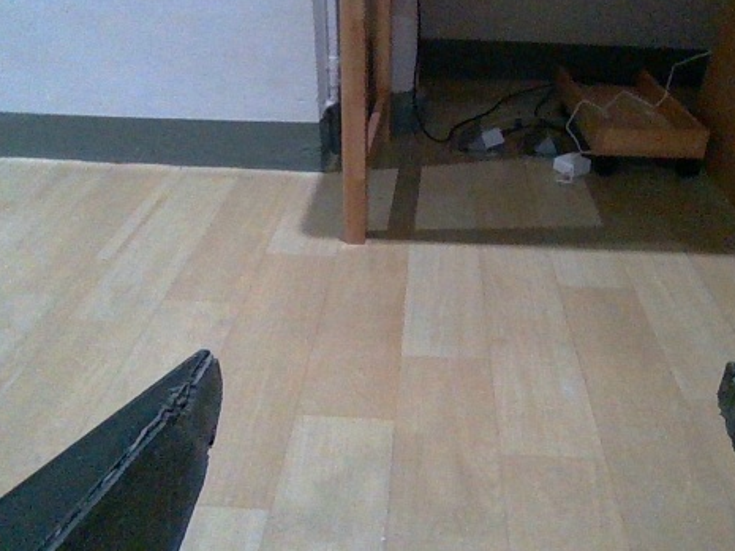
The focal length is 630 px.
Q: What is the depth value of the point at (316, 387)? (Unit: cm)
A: Seen from the camera, the point at (316, 387) lies at a depth of 83.8cm.
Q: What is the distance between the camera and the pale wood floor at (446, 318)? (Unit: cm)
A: The pale wood floor at (446, 318) sits 95.7cm from the camera.
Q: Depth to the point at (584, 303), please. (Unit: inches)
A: The point at (584, 303) appears at a camera distance of 38.8in.
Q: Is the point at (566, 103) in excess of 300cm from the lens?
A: No.
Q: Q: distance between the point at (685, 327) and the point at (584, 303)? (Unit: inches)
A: Going straight from the point at (685, 327) to the point at (584, 303) covers 6.0in.
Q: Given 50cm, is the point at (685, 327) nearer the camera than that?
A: No.
